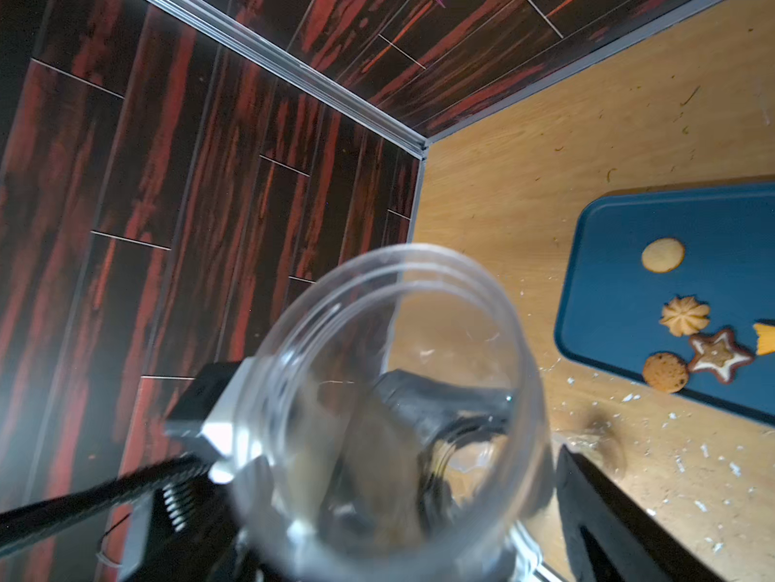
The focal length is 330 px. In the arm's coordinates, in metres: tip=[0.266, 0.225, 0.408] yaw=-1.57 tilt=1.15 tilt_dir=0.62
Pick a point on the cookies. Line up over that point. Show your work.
Cookies: pixel (718, 355)
Spot straight below the gripper: (735, 443)
Error right in the image ≈ 0.011 m (as if seen from straight overhead; perspective puts the point's pixel left of the landing spot)
Error up in the image ≈ 0.077 m
Image right, in the arm's axes = (cos(yaw), sin(yaw)) = (cos(-1.57), sin(-1.57)) = (0.001, -1.000)
Image up, in the arm's axes = (-sin(yaw), cos(yaw)) = (1.000, 0.001)
Move = error right · image right + error up · image up = 0.011 · (0.001, -1.000) + 0.077 · (1.000, 0.001) = (0.077, -0.011) m
Goal = tip + move = (0.266, 0.225) + (0.077, -0.011) = (0.343, 0.214) m
Length of the move = √(0.077² + (-0.011)²) = 0.078 m
Lined up before the move (within 0.02 m)? 0.078 ≥ 0.02, so no
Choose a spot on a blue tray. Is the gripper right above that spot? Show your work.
Blue tray: pixel (770, 216)
Spot straight below the gripper: (735, 443)
Error right in the image ≈ 0.080 m
Error up in the image ≈ 0.199 m
Image right, in the arm's axes = (cos(yaw), sin(yaw)) = (cos(-1.57), sin(-1.57)) = (0.001, -1.000)
Image up, in the arm's axes = (-sin(yaw), cos(yaw)) = (1.000, 0.001)
Move = error right · image right + error up · image up = 0.080 · (0.001, -1.000) + 0.199 · (1.000, 0.001) = (0.199, -0.080) m
Goal = tip + move = (0.266, 0.225) + (0.199, -0.080) = (0.465, 0.145) m
Length of the move = √(0.199² + (-0.080)²) = 0.214 m
Lined up (within 0.02 m)? 0.214 ≥ 0.02, so no
